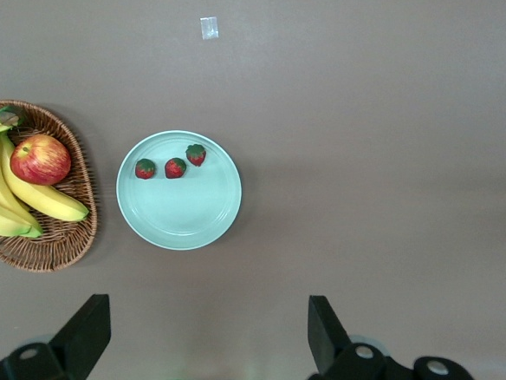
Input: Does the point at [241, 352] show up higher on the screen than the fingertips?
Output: No
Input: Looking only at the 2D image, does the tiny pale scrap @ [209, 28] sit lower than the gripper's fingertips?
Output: No
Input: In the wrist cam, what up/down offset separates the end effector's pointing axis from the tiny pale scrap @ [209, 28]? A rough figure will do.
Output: Up: 25 cm
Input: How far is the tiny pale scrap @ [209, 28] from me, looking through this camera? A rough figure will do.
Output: 50 cm
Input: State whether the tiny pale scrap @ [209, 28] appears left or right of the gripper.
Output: Left
